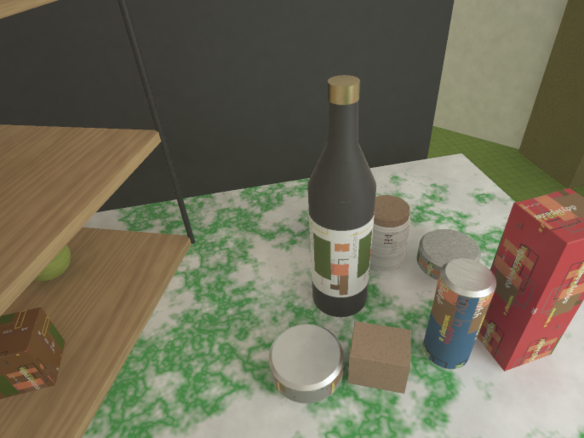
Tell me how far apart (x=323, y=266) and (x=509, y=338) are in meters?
0.22

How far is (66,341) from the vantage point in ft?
1.68

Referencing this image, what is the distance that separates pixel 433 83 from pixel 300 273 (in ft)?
1.88

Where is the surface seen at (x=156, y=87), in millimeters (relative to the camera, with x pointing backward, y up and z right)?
(-781, 254, -263)

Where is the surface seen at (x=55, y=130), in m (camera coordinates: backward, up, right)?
(-0.559, 0.121, -0.325)

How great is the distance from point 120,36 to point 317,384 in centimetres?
66.7

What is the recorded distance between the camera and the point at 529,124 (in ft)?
8.13

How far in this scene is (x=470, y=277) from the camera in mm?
393

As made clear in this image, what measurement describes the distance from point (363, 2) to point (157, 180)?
0.56 m

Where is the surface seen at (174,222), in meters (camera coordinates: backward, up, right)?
(-0.711, -0.007, -0.206)

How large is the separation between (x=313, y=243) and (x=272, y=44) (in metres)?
0.48

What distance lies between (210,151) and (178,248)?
31.6cm

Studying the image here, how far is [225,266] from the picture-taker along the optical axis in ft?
2.03

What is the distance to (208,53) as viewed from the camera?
2.502ft

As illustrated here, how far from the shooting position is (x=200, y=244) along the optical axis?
662mm

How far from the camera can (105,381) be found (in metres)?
0.46

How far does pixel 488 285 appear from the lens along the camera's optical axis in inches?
15.13

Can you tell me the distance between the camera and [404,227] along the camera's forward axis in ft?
1.77
